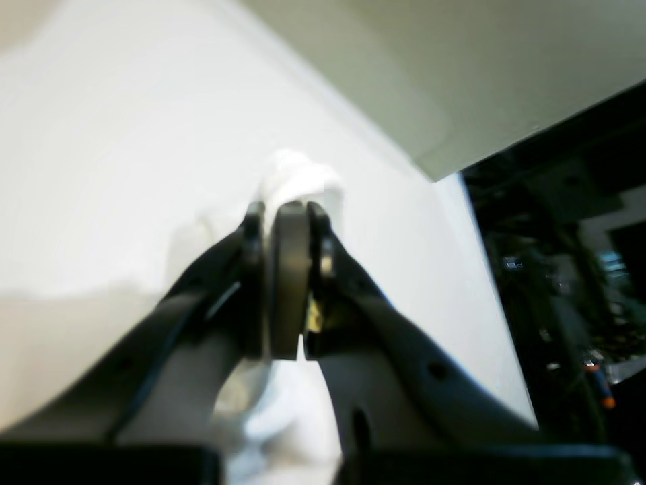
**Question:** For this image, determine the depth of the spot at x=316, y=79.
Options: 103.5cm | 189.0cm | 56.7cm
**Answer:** 56.7cm

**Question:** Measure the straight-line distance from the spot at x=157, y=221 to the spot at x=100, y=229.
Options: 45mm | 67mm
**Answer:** 45mm

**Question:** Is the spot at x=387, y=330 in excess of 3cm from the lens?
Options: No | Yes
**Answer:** Yes

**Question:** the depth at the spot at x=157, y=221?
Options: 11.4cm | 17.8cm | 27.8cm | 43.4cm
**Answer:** 27.8cm

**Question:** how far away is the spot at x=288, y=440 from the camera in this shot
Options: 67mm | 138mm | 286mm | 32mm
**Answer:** 286mm

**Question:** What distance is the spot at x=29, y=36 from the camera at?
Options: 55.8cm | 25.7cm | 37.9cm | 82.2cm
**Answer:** 25.7cm

